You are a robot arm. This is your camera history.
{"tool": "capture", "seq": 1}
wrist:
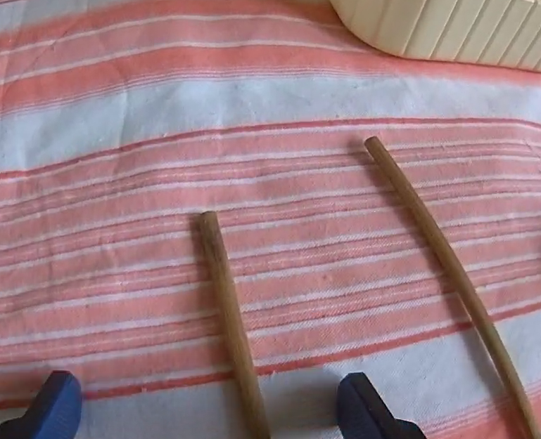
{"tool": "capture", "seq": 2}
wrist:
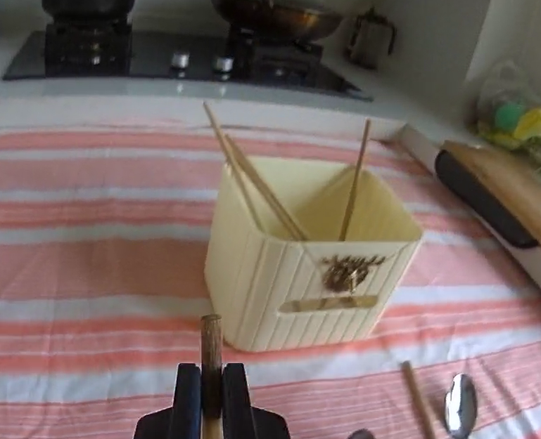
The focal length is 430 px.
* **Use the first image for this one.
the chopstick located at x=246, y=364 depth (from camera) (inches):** 4.6
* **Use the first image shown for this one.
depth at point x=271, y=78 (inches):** 6.5
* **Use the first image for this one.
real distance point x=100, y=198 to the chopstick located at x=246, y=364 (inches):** 2.8
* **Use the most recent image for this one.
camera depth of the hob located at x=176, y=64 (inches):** 30.9
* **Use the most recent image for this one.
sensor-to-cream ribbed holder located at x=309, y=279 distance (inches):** 13.1
